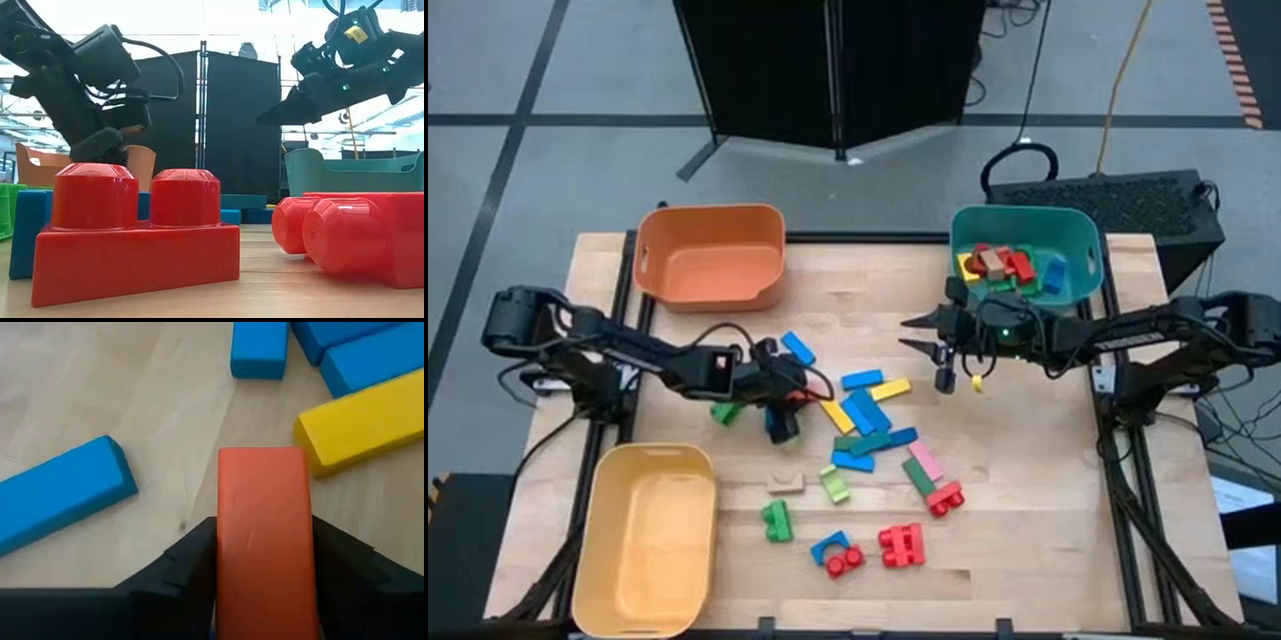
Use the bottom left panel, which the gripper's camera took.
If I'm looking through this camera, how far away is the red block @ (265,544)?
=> 8.2 cm
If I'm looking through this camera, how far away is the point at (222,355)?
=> 14.0 cm
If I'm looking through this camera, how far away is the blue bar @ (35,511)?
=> 11.1 cm
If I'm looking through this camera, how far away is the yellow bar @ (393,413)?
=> 10.8 cm
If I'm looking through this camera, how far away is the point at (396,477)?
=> 11.5 cm
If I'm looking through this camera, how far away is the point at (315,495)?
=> 11.6 cm
